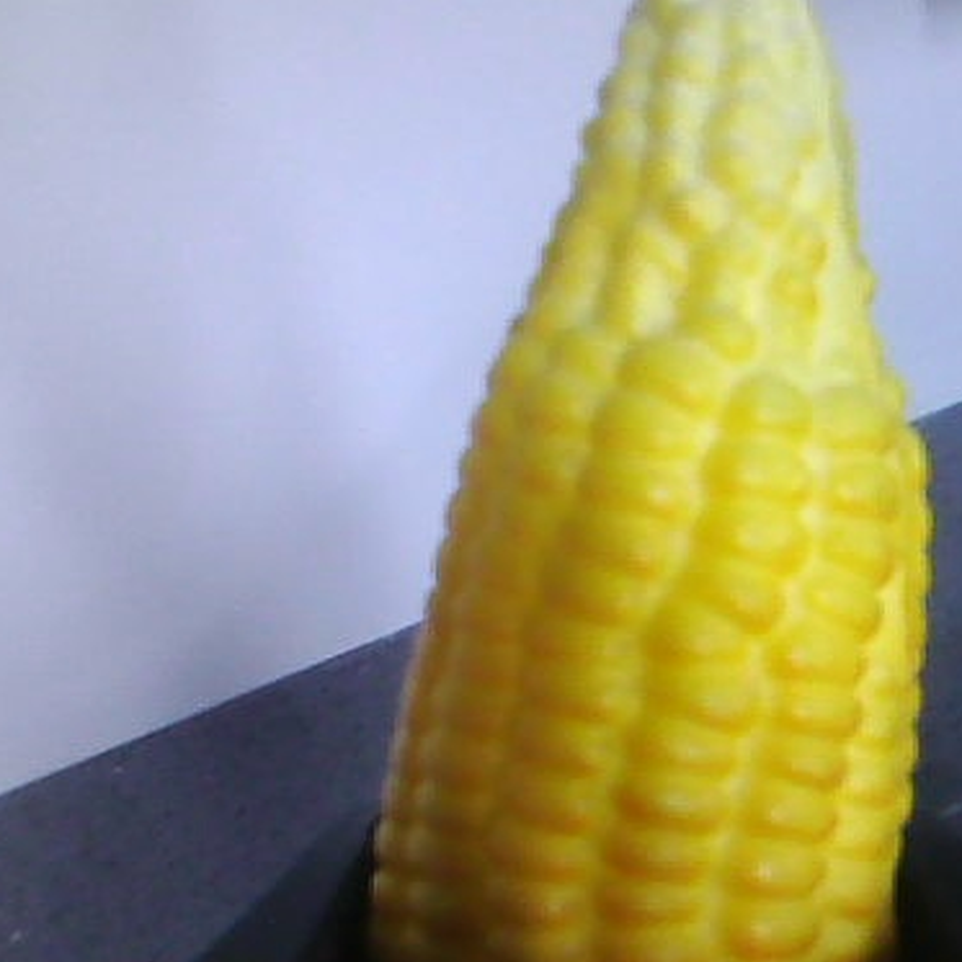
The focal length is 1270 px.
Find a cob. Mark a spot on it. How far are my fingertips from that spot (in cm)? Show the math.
Where the fingertips would meet: pixel (621, 868), depth ≈ 12.0 cm
Cob: pixel (651, 782), depth ≈ 8.7 cm
Ahead = object depth - fingertip depth = 8.7 - 12.0 = -3.3 cm
Right of the fingertips ≈ 0.2 cm
Down from the fingertips ≈ -1.4 cm
Total distance = √(ahead² + right² + down²) = √((-3.3)² + 0.2² + (-1.4)²) = 3.6 cm
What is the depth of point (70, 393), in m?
0.427
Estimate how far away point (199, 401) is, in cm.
45.6
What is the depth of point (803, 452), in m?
0.089
